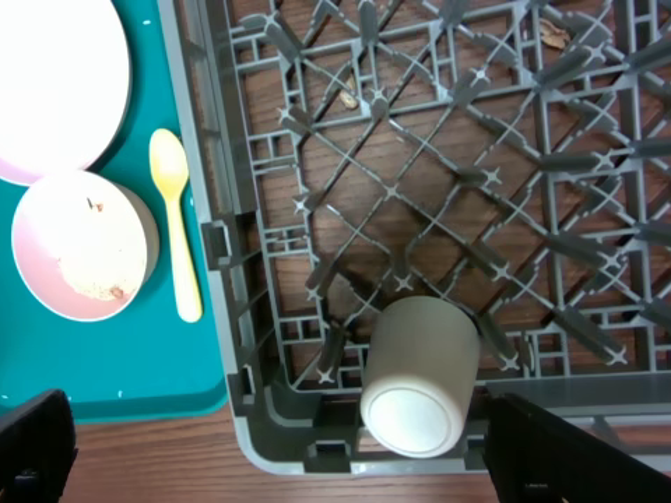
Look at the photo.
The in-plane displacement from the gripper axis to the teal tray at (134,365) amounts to 133 millimetres left and 197 millimetres down.
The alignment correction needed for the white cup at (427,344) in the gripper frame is 87 millimetres right and 91 millimetres down.
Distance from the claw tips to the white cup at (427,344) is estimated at 195 millimetres.
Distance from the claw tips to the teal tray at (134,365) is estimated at 353 millimetres.
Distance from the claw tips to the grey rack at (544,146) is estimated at 289 millimetres.
